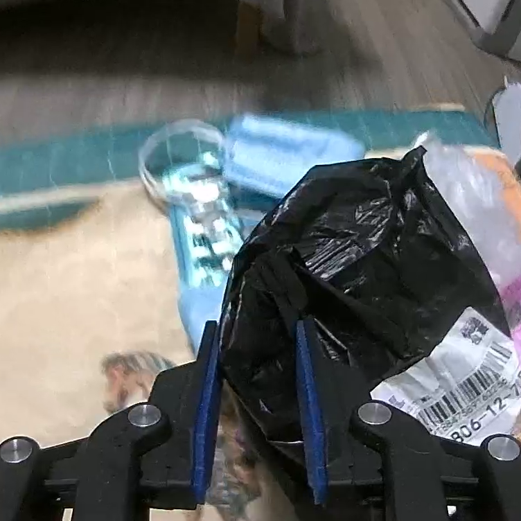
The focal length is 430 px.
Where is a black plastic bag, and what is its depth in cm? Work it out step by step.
Location: (386, 267)
Edge pixels: (280, 203), (393, 374)
Size in pixels = √((393 − 280)² + (374 − 203)²) = 205 px
Real size ≈ 7.0 cm
Depth = focal length × real size ÷ size in pixels = 430 × 7.0 ÷ 205 = 14.7 cm
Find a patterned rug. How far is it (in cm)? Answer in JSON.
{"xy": [9, 292], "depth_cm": 20.5}
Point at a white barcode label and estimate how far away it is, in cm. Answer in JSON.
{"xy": [463, 392], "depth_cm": 12.7}
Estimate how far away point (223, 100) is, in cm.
64.7
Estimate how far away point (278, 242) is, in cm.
14.4
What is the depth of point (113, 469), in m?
0.062
